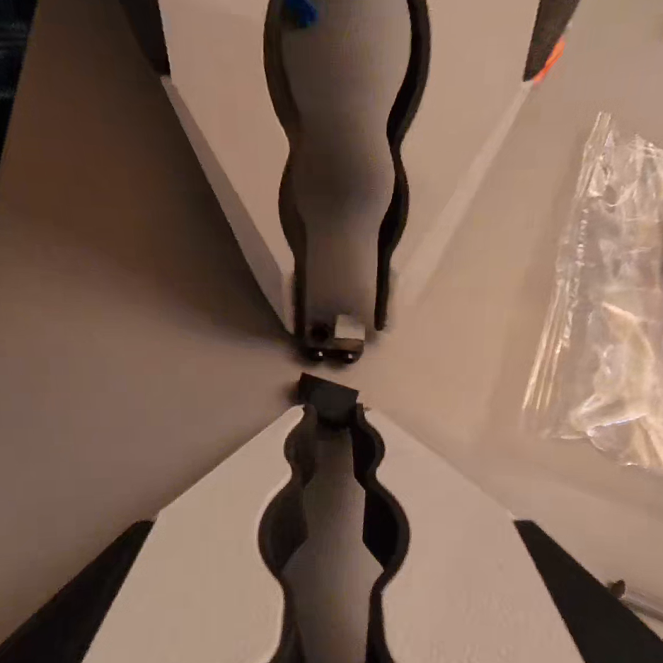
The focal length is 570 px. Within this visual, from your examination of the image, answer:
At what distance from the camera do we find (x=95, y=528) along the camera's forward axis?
0.137 meters

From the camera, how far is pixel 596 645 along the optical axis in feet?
0.214

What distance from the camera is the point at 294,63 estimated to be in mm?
194

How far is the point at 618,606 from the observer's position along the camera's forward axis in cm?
7.2

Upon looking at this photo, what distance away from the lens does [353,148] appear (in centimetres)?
18.6

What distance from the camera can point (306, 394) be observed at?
6.04 inches

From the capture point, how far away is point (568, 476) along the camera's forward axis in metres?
0.157

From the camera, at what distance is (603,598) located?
0.073 m

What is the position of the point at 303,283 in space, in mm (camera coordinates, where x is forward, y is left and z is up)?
(146, 7, 9)

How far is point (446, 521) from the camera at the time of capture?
0.089m
